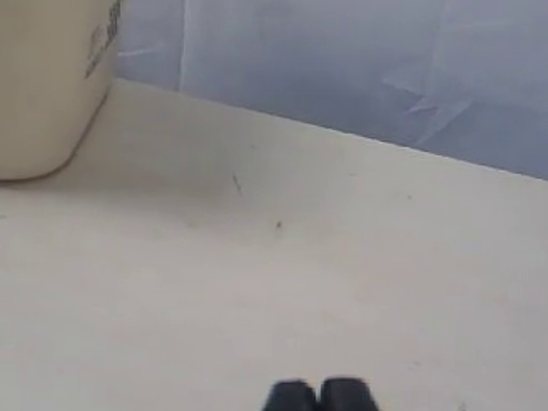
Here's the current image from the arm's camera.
[request] Tell me how far it is between the surface at <12, 144> and the surface at <420, 22>. (in m) Return JSON.
[reply] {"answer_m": 0.400}
[request] What's the depth of the surface at <12, 144> in this frame? (in m) Return JSON.
[reply] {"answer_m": 0.514}
[request] From the camera's point of view, is the surface at <54, 321> or the surface at <351, 218> farther away? Return JSON.
[reply] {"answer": "surface at <351, 218>"}
